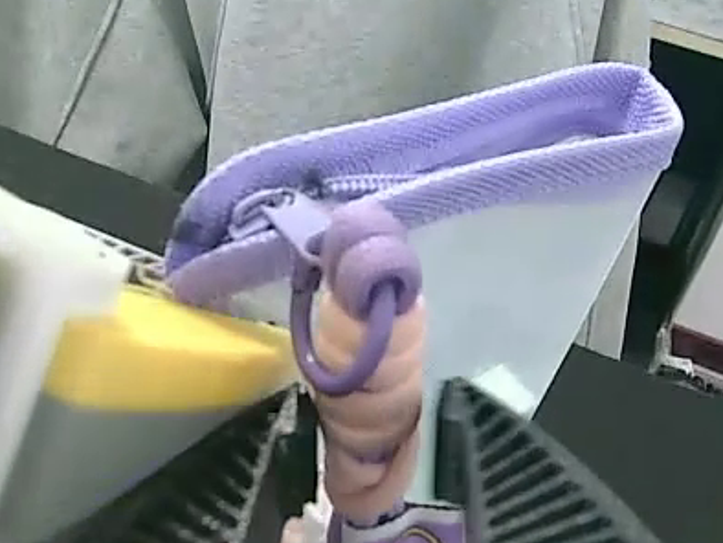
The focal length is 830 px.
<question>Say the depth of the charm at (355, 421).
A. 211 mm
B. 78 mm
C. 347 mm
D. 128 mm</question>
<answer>D</answer>
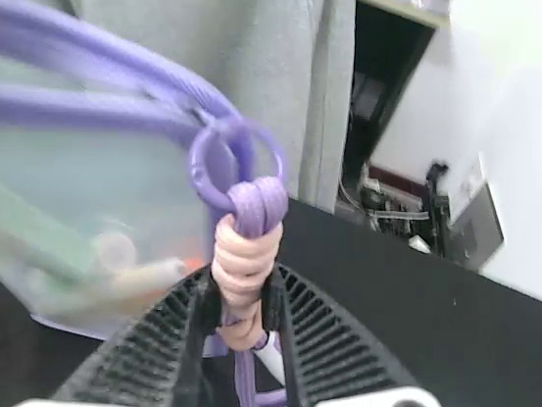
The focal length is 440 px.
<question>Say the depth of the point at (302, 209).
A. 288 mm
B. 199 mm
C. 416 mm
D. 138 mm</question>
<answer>C</answer>
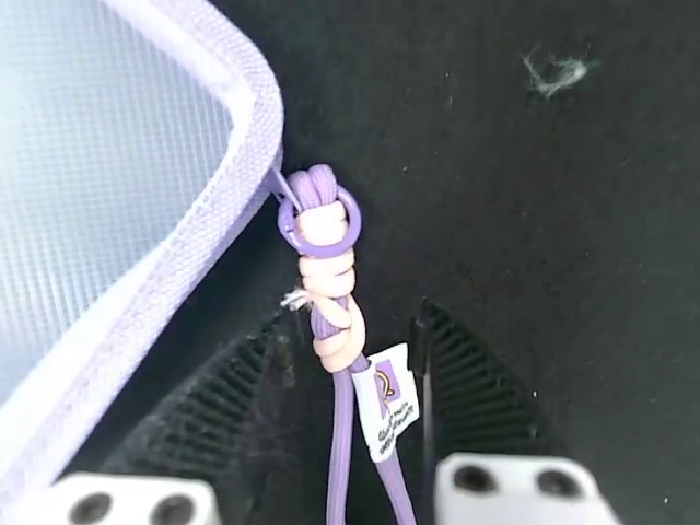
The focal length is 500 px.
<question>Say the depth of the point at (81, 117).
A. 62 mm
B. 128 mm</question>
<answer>B</answer>
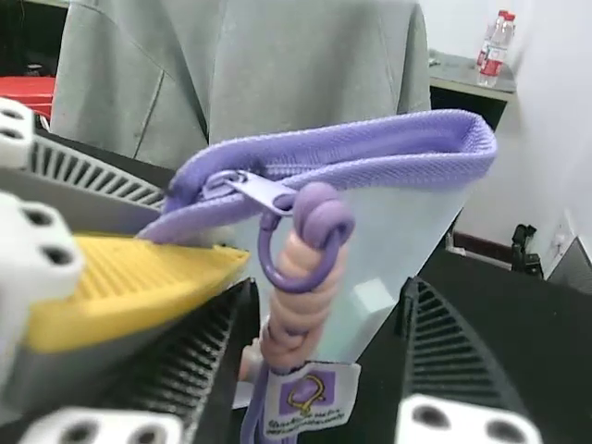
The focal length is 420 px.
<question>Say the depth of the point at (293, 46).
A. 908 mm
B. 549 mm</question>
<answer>B</answer>
